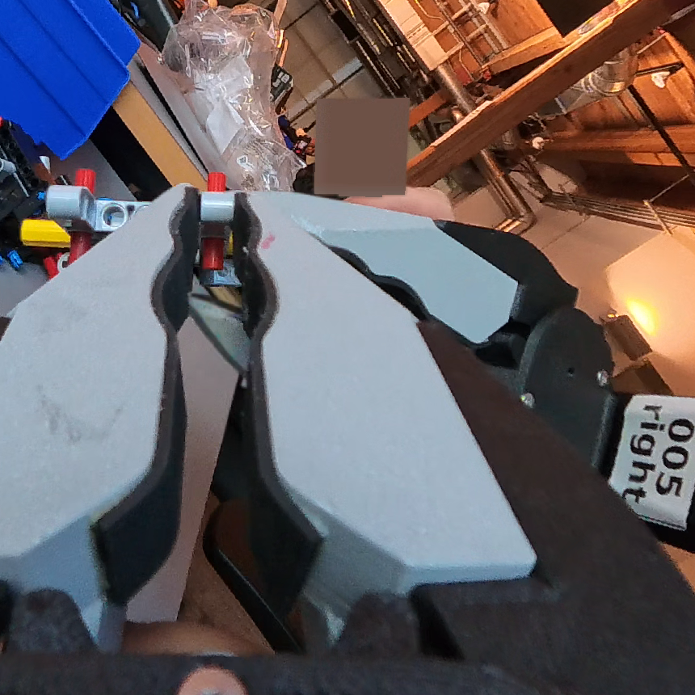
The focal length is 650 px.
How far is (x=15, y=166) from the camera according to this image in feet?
0.95

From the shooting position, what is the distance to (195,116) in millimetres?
721

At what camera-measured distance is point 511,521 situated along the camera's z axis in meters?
0.08

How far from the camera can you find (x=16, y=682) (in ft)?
0.17

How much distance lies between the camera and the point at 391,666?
58 millimetres

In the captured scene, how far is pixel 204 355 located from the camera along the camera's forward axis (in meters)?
0.52

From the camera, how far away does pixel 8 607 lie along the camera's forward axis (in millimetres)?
60
